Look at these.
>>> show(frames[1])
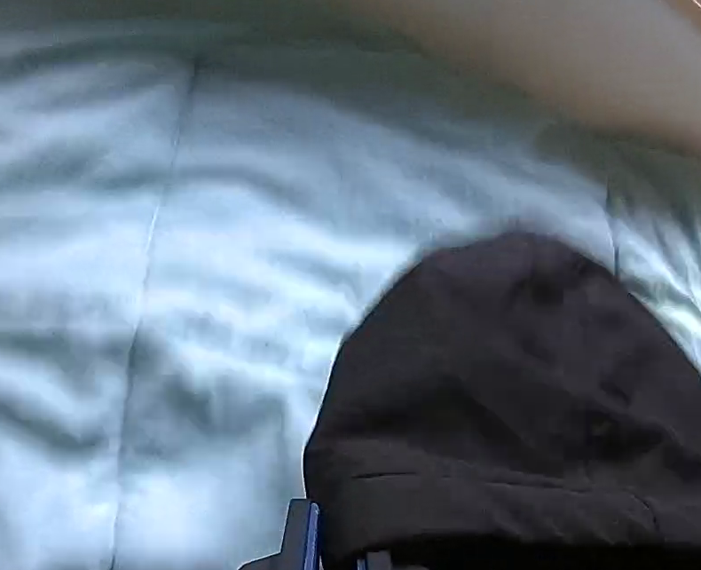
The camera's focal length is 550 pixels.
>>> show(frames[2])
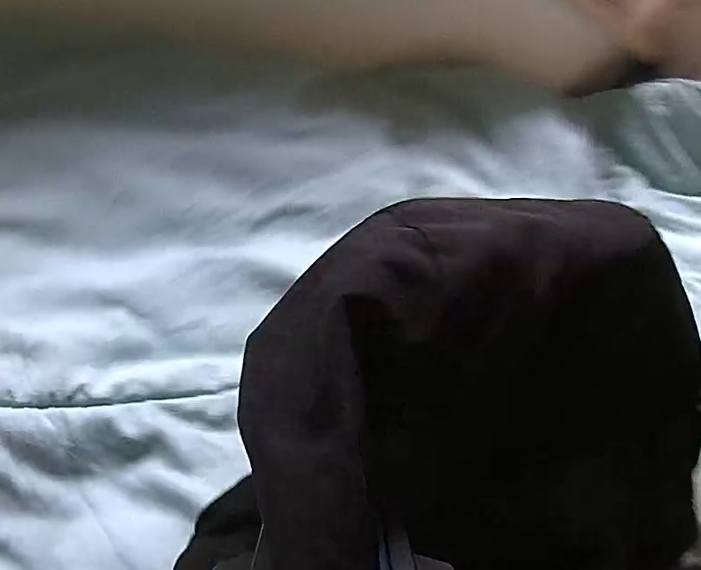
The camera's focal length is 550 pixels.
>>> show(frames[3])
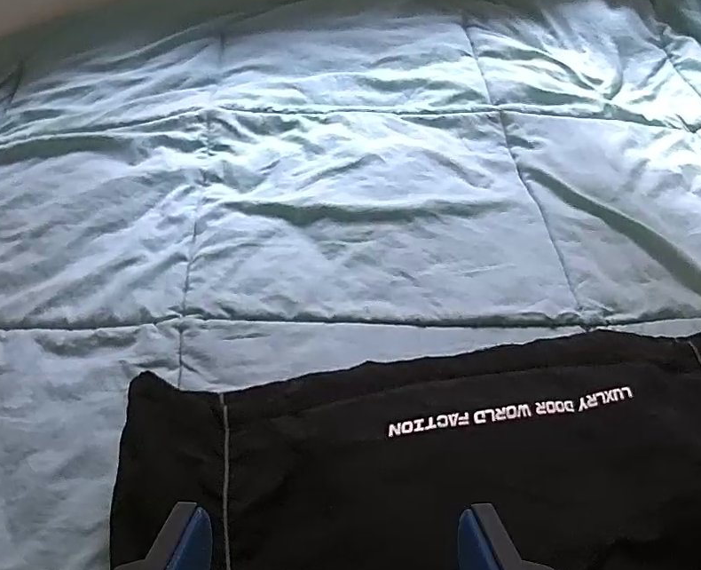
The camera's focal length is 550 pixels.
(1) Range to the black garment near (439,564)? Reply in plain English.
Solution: In this image, the depth of the black garment near (439,564) is roughly 28.3 cm.
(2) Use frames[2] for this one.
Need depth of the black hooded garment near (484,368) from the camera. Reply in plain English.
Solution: The distance between the lens and the black hooded garment near (484,368) is 13.0 cm.
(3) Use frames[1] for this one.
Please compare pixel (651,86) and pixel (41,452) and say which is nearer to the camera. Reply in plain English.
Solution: For pixel (651,86) versus pixel (41,452), closer to the camera is pixel (41,452).
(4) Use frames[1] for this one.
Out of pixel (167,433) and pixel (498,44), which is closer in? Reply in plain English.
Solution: Checking pixel (167,433) against pixel (498,44), the one with less depth is pixel (167,433).
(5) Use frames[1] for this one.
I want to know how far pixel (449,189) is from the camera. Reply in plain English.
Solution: The distance between the lens and pixel (449,189) is 39.5 cm.
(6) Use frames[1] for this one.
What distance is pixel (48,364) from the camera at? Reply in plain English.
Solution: Along the camera's viewing axis, pixel (48,364) is 20.8 cm out.
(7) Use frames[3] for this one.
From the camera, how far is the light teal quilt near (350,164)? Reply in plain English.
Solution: The distance between the camera and the light teal quilt near (350,164) comes out to 63.5 cm.
